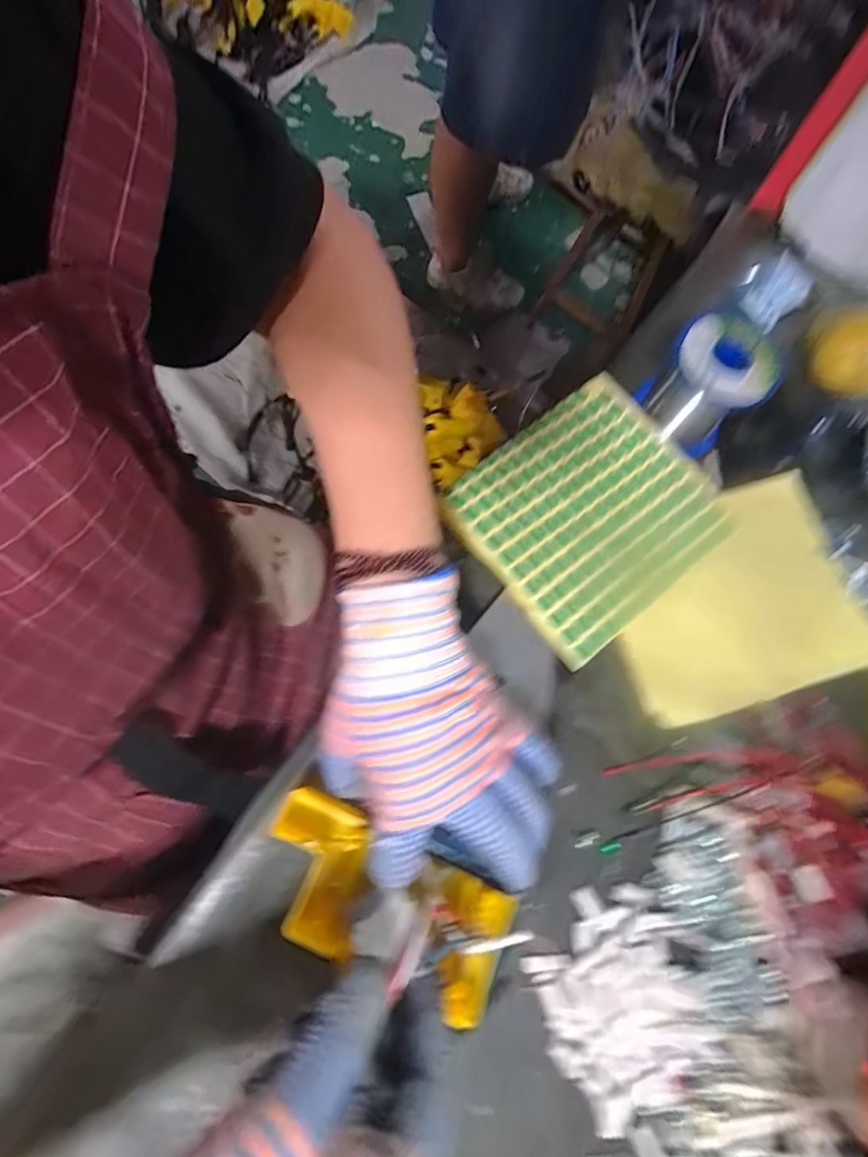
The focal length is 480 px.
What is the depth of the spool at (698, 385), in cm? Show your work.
Edge pixels: (659, 430), (758, 331)
Actual size ~ 9.1 cm
Apparent size = sqrt((758 - 659)**2 + (430 - 331)**2) = 140 px
Distance = focal length * actual size / apparent size = 480 * 9.1 / 140 = 31.2 cm
